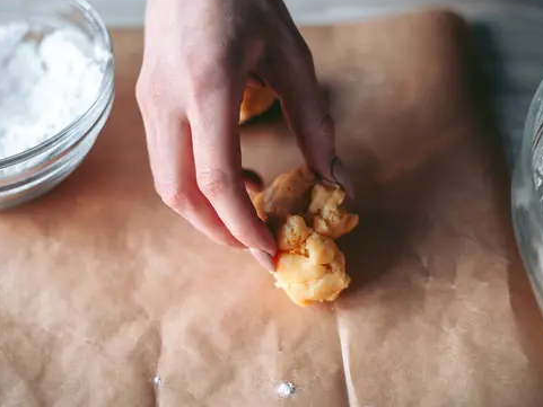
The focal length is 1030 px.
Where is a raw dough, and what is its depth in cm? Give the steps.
Position in the image: (307, 235)
Opposite edges: (295, 170), (320, 301)
Size in the image = sqrt((320 - 295)^2 + (301 - 170)^2) = 133 px
Real size ≈ 5.3 cm
Distance from the camera = focal length * real size / size in the image = 1030 * 5.3 / 133 = 41.0 cm
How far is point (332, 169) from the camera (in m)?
0.421
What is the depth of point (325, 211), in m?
0.415
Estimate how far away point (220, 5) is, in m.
0.382
